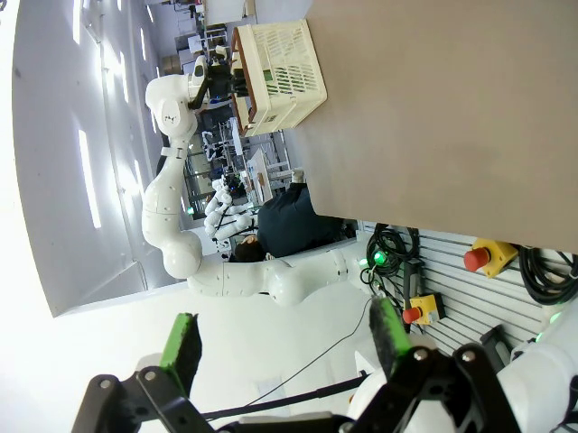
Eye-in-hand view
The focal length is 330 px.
### Is the spot at (376,288) nearer to the point the photo was taken from than the spot at (69,197)?
a: Yes
b: No
a

### The spot at (530,161) — depth?
a: 30.2cm
b: 16.6cm
a

### How far does the spot at (435,133) sit from the spot at (376,288)?
a: 68.2cm
b: 159.8cm
c: 104.4cm
a

### The spot at (274,270) closer than the spot at (144,23)?
a: Yes
b: No
a

### What's the camera's distance to the spot at (534,230)?
a: 22.5cm
b: 64.3cm
c: 31.9cm
d: 45.3cm
c

### How far is the spot at (435,133) from where the picture was taken?
a: 46.5cm
b: 164.6cm
c: 87.5cm
a

